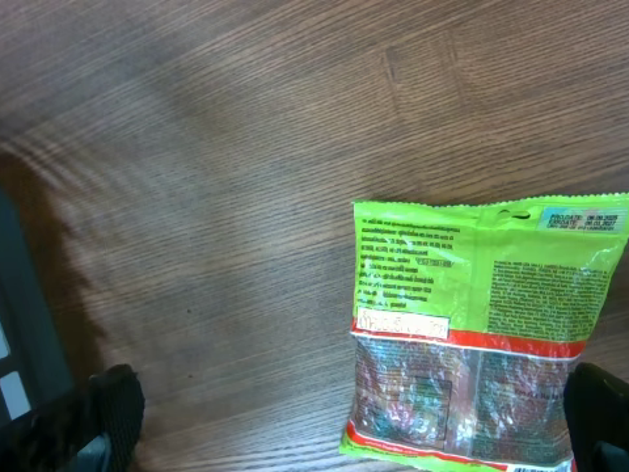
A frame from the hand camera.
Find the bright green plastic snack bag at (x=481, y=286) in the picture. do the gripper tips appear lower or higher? lower
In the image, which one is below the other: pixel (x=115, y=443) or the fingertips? pixel (x=115, y=443)
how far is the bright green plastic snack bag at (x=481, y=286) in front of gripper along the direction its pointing ~11.7 centimetres
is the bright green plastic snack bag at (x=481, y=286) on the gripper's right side yep
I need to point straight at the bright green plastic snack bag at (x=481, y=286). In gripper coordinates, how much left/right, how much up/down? right: 6.6 centimetres, down: 4.8 centimetres
